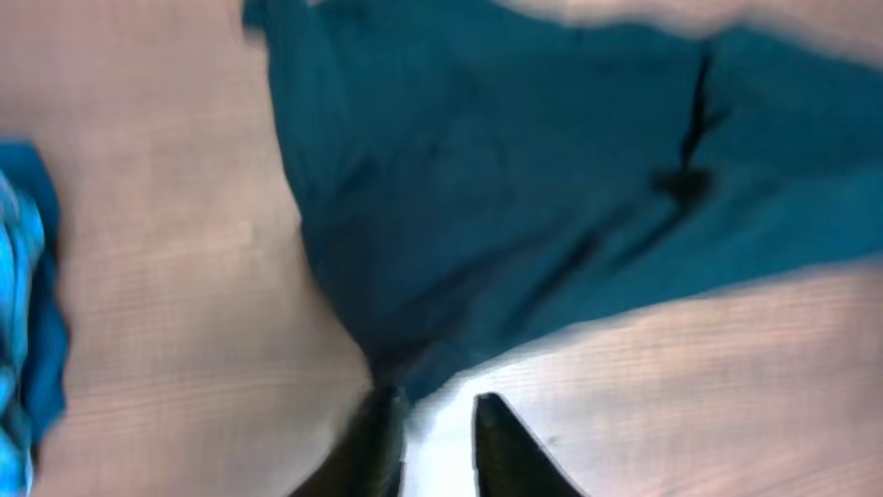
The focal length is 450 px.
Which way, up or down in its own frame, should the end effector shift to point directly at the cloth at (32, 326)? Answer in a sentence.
To aim directly at the cloth at (32, 326), the end effector must shift, in its own frame, down.
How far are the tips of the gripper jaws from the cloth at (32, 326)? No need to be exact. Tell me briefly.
Straight-line range from the fingertips to the cloth at (32, 326): 388mm.
